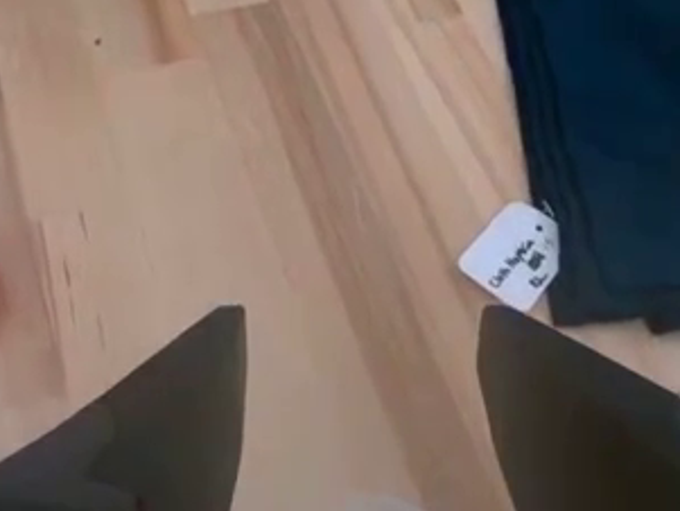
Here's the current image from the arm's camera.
**Is the white tag located at (509, 252)'s width under 6 cm? Return JSON.**
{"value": true}

**Could you estimate how far the white tag located at (509, 252) is from the camera, in cm? Return JSON.**
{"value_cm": 31.4}

